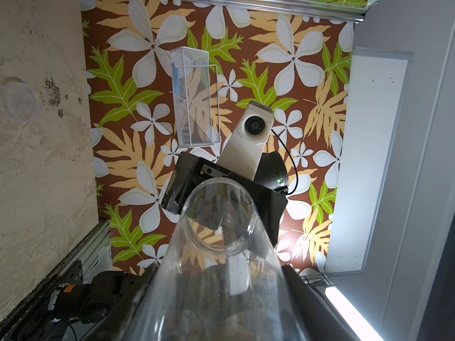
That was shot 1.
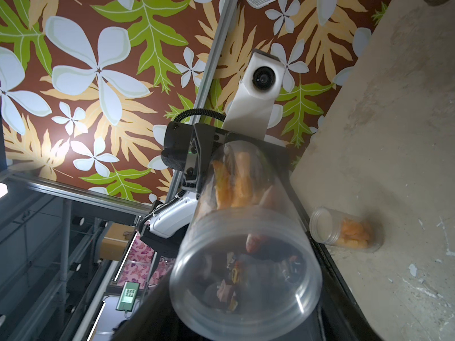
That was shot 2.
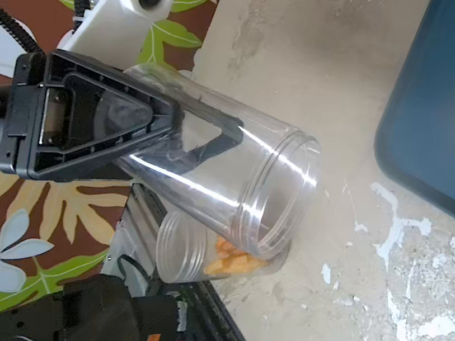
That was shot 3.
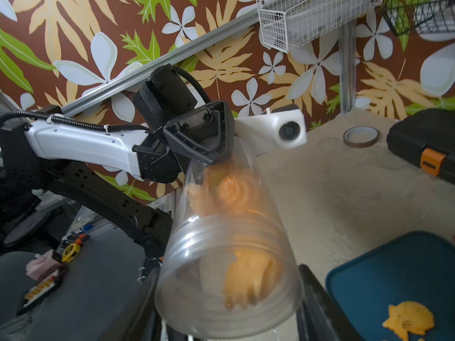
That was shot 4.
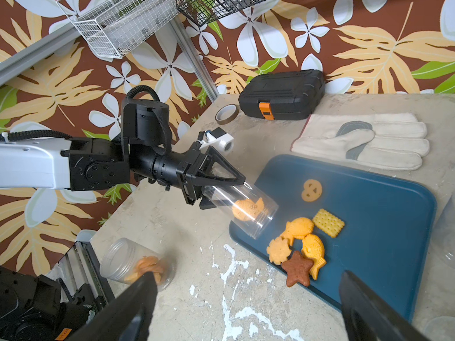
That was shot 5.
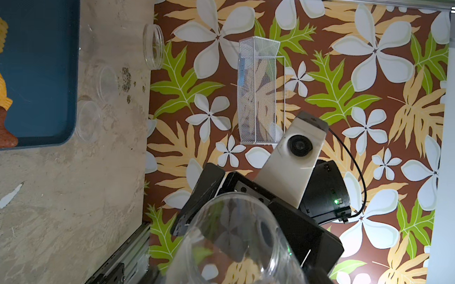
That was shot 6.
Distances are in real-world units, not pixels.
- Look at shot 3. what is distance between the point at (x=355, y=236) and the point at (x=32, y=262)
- 63.5 cm
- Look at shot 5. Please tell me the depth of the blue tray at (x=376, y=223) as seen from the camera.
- 29.2 cm
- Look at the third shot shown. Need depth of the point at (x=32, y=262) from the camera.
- 79.9 cm
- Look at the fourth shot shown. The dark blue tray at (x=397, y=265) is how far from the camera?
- 34.3 cm
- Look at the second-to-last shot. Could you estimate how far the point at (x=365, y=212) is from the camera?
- 30.8 cm
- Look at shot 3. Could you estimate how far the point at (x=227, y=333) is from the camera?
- 51.0 cm
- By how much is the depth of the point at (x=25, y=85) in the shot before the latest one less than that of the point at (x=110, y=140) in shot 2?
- 13.1 cm
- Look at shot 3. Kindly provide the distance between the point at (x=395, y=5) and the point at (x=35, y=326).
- 49.6 cm
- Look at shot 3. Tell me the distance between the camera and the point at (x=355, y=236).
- 35.9 cm
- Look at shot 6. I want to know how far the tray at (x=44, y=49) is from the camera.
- 30.2 cm
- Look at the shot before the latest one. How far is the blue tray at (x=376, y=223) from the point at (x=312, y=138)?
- 22.5 cm
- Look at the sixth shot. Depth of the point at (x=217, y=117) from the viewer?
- 76.6 cm
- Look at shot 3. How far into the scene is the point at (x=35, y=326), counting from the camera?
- 48.7 cm
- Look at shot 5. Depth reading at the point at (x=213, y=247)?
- 42.6 cm
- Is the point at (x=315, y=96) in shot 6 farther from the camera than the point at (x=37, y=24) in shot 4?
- yes
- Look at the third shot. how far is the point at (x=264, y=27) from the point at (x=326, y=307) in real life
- 36.5 cm
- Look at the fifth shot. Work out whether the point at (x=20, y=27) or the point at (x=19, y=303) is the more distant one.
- the point at (x=20, y=27)
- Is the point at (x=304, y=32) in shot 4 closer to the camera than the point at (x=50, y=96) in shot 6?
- no
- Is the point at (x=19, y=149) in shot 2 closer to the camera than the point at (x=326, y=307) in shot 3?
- no
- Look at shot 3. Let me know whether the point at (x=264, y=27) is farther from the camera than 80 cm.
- no
